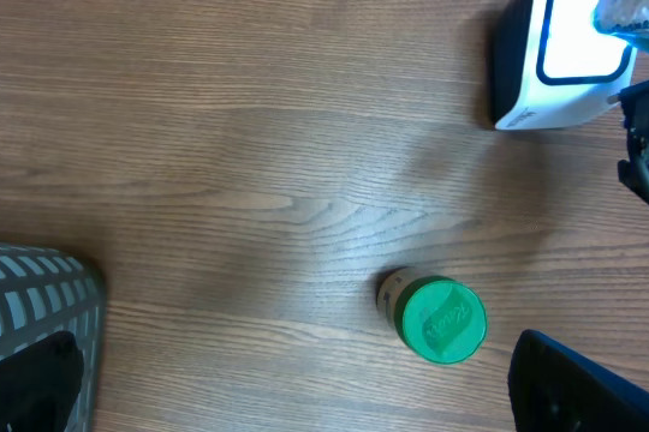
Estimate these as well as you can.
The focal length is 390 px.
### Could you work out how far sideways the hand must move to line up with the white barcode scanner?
Right 23.7 centimeters

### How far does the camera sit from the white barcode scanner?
31.4 centimeters

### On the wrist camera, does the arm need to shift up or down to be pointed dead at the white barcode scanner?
Up

